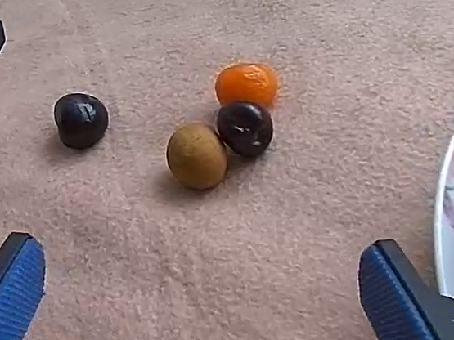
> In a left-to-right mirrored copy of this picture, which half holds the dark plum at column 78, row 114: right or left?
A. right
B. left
A
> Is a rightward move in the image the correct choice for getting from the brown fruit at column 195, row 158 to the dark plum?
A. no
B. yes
A
